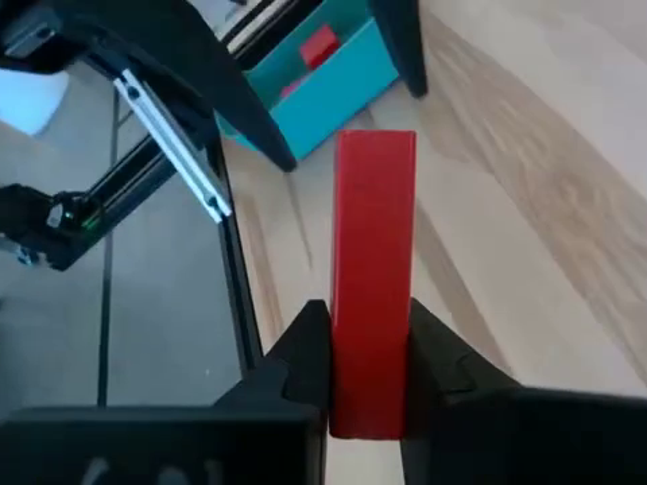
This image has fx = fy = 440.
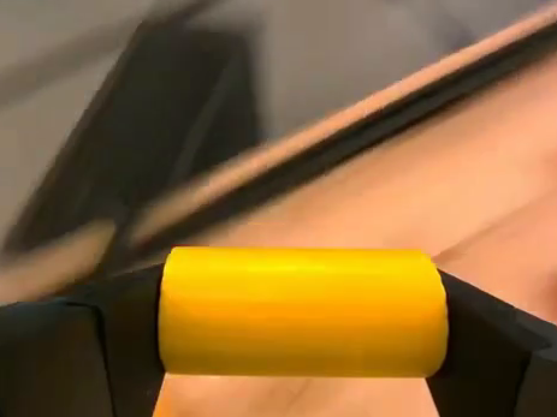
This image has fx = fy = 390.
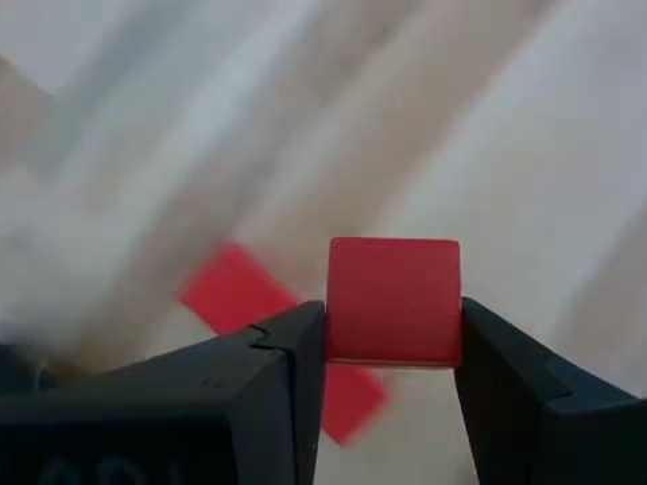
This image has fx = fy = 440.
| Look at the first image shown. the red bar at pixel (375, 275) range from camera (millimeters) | 81 |
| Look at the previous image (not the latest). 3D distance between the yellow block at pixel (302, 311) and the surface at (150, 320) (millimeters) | 30 |
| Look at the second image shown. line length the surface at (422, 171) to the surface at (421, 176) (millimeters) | 5 |
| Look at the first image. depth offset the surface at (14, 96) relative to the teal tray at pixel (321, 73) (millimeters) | 3030 |
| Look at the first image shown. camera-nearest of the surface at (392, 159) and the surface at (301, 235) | surface at (392, 159) |
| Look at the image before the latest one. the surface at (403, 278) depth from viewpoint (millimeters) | 84 |
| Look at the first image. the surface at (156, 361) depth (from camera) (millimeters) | 1692 |
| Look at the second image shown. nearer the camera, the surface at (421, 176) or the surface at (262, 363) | surface at (262, 363) |
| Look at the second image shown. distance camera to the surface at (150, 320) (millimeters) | 75 |
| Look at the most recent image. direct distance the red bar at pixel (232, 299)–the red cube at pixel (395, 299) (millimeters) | 98 |
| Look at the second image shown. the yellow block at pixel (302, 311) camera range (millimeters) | 78 |
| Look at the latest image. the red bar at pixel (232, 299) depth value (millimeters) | 180 |
